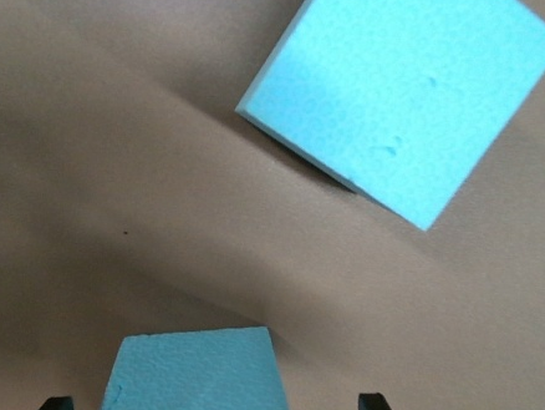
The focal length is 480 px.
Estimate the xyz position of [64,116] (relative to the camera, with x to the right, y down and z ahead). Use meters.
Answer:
(-0.075, -0.032, 0.170)

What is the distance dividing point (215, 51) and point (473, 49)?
87 mm

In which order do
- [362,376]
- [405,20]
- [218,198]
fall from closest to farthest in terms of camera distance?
[405,20]
[218,198]
[362,376]

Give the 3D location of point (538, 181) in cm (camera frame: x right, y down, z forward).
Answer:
(10.6, -0.9, 19.7)

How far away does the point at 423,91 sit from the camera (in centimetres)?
12.4

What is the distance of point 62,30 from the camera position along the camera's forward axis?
6.50 inches

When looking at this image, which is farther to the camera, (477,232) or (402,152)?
(477,232)

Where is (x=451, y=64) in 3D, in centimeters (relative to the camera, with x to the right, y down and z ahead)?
(4.4, -3.5, 12.3)

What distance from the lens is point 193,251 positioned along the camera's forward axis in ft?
0.606

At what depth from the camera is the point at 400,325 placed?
20.1 centimetres

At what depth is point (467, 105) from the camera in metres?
0.126

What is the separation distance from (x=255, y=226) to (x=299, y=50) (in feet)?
0.272

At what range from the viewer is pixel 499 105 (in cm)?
12.7

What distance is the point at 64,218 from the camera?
177mm

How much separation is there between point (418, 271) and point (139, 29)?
141 mm

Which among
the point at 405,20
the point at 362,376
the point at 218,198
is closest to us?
the point at 405,20

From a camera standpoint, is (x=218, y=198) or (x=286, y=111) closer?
(x=286, y=111)

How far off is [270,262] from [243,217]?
2.1cm

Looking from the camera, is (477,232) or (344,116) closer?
(344,116)

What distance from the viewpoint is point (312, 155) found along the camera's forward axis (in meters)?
0.124

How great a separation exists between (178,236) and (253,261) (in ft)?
0.100

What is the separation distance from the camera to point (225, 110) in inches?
6.97

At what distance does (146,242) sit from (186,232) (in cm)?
1.6
